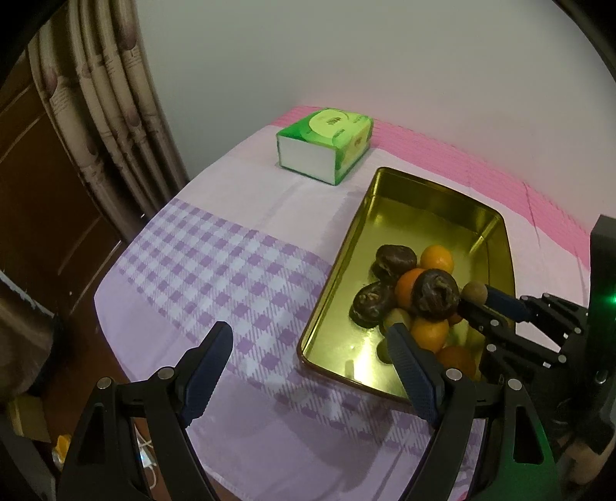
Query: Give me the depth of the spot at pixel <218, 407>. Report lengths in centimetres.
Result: The depth is 16.5 cm.
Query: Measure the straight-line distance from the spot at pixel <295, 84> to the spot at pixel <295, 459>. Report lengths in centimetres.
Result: It's about 67.3 cm.
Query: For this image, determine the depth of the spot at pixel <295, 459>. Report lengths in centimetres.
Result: 14.2 cm from the camera.
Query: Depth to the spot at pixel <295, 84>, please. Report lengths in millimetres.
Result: 462 mm.
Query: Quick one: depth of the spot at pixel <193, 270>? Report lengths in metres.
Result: 0.243 m.
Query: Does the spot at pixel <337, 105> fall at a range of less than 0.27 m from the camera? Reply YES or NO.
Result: NO
